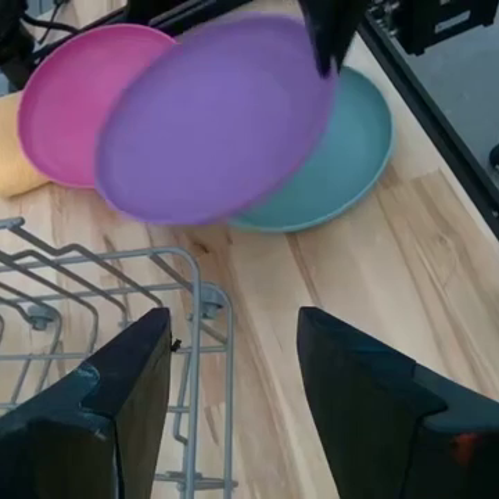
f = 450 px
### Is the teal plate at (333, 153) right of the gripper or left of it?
right

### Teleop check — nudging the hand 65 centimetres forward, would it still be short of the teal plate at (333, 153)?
no

